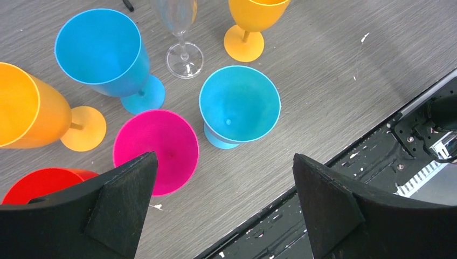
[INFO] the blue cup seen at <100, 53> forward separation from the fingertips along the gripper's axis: 18.1 centimeters
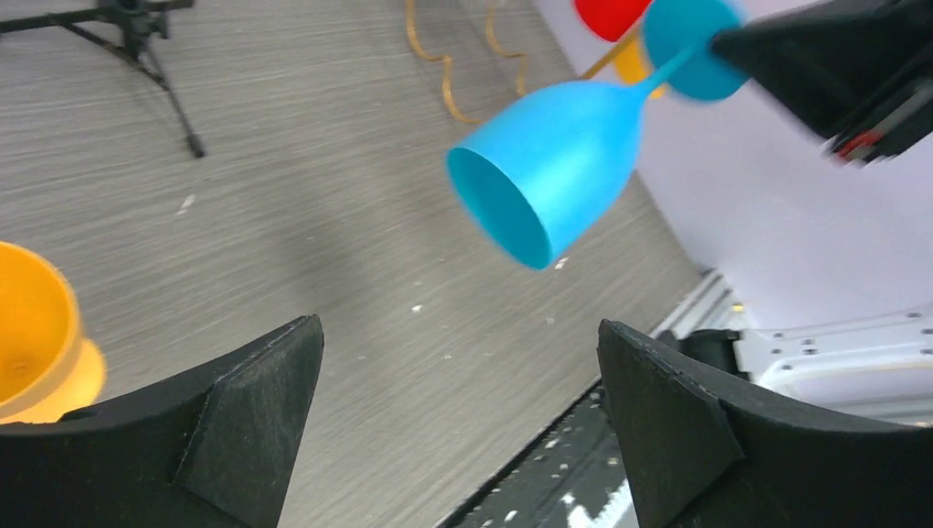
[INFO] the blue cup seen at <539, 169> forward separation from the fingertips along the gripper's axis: 9.2 centimeters
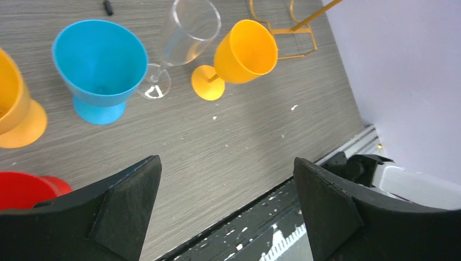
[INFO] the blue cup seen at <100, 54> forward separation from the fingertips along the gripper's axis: 17.6 centimeters
